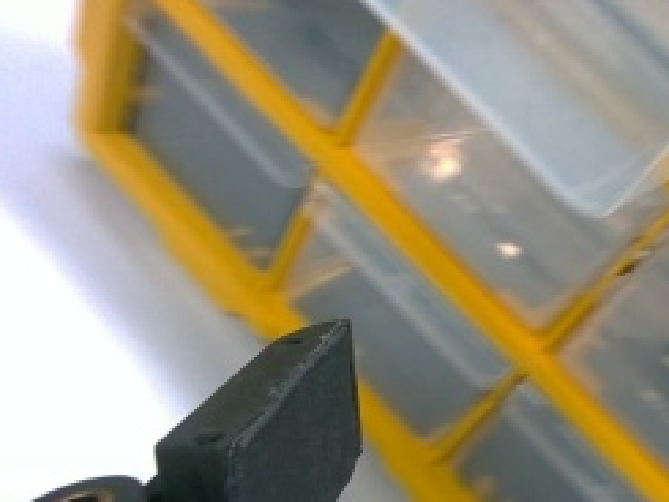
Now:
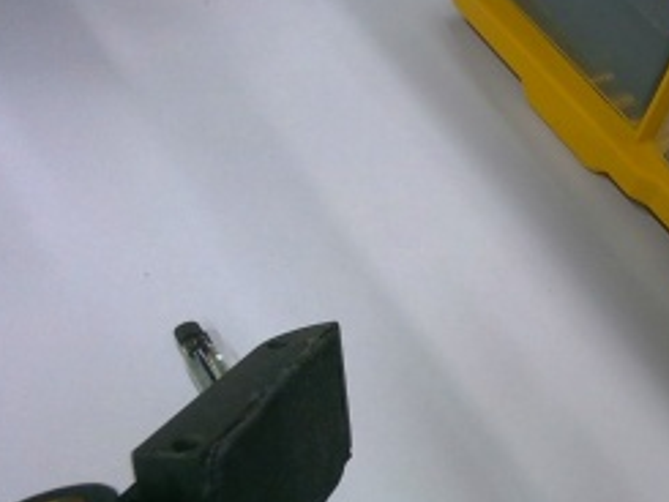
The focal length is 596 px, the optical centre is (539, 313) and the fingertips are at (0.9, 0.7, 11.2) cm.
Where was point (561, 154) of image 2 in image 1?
[196, 296]
